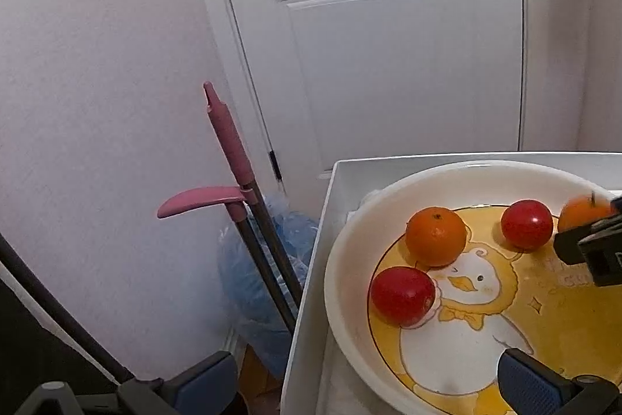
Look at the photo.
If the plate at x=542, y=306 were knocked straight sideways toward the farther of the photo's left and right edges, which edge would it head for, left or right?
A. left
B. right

A

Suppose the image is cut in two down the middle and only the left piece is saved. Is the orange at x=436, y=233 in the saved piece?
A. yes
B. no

B

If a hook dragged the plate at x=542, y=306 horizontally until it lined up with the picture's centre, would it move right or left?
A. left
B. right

A

